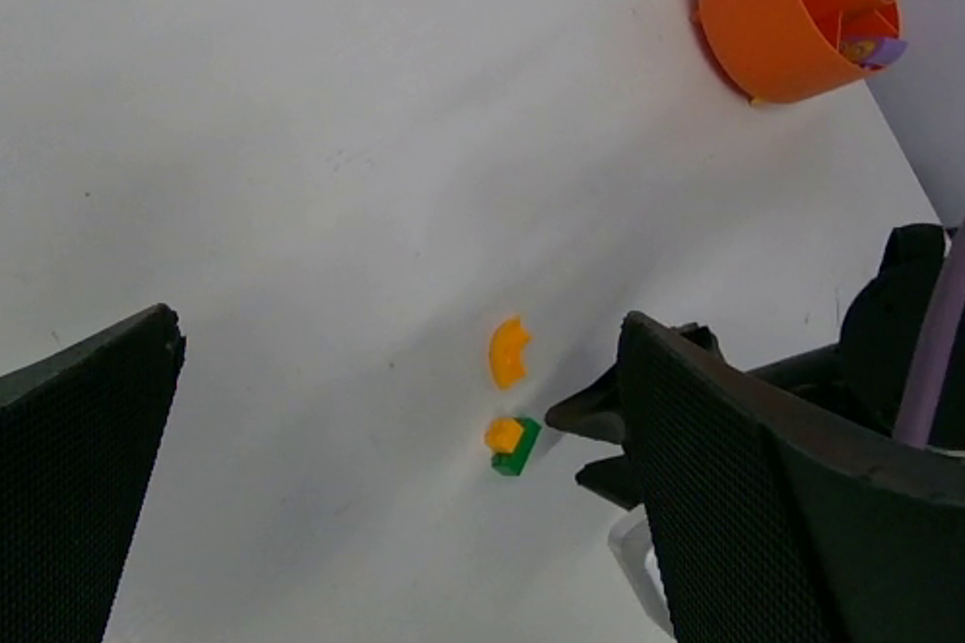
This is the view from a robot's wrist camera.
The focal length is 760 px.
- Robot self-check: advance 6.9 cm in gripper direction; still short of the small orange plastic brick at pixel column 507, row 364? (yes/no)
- yes
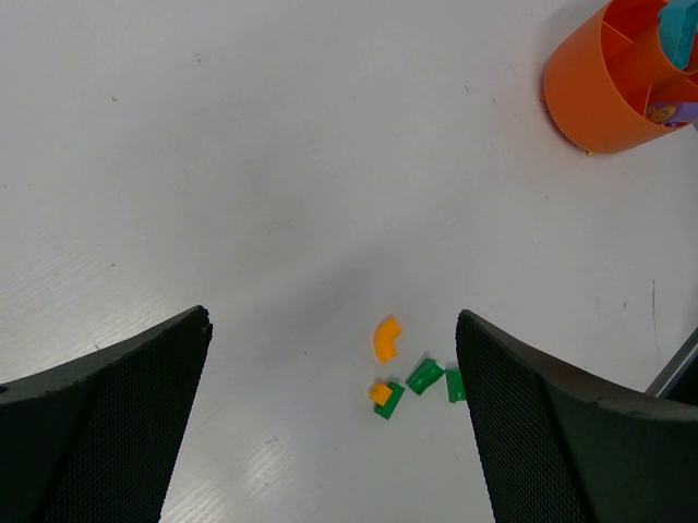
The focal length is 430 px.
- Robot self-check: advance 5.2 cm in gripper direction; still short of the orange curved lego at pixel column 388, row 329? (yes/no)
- yes
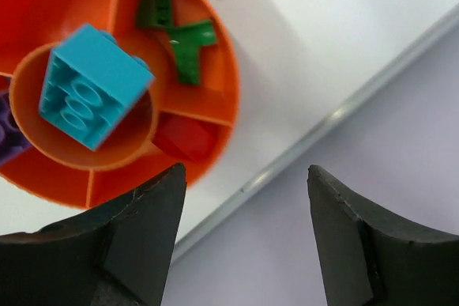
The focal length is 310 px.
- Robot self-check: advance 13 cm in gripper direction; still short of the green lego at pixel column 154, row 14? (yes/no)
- no
